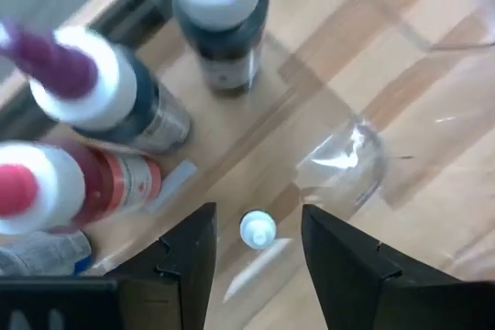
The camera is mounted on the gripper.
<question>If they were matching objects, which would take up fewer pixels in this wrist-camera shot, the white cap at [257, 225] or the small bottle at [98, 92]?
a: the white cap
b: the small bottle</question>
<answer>a</answer>
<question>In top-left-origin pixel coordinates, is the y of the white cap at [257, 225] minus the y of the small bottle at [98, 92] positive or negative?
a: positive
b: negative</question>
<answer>a</answer>
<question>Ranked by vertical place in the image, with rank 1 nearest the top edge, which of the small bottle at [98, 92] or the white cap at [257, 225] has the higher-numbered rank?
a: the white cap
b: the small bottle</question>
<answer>a</answer>
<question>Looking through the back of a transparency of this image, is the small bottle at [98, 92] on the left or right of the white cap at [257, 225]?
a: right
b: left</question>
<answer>a</answer>
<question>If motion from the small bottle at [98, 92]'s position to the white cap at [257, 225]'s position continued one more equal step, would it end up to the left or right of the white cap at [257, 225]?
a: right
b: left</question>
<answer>a</answer>
